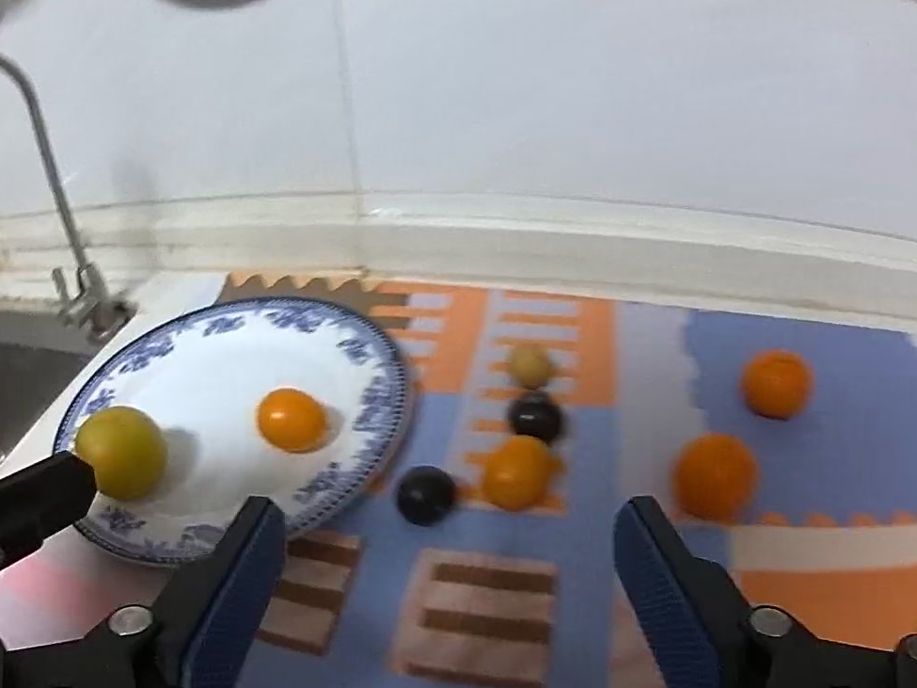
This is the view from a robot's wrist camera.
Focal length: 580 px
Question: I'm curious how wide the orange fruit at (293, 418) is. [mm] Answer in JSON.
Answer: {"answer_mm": 39}

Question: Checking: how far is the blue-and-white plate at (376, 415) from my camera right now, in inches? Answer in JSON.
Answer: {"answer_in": 11.9}

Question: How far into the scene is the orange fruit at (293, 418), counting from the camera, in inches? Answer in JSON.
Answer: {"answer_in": 11.1}

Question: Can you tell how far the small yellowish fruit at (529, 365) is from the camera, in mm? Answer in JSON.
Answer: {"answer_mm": 319}

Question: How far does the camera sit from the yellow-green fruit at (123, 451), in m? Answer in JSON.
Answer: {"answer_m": 0.249}

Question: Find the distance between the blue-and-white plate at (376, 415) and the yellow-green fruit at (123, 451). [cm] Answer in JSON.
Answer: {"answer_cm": 13.3}

